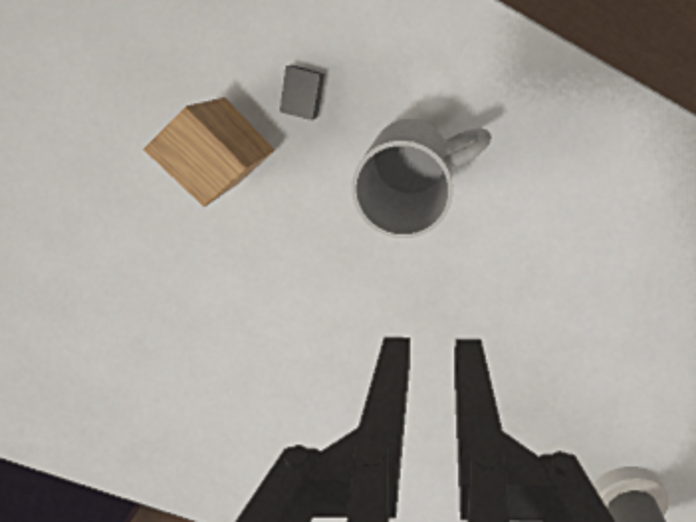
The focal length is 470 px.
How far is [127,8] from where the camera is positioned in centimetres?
40.5

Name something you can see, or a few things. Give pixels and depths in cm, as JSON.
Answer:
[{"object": "block", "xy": [302, 92], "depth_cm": 38.6}, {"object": "mug", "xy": [411, 177], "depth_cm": 41.2}]

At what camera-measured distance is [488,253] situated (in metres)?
0.432

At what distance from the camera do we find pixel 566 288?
0.432 m

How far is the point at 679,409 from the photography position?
1.527 feet

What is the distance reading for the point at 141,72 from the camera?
42.5cm

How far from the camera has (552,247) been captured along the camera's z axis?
1.367 feet
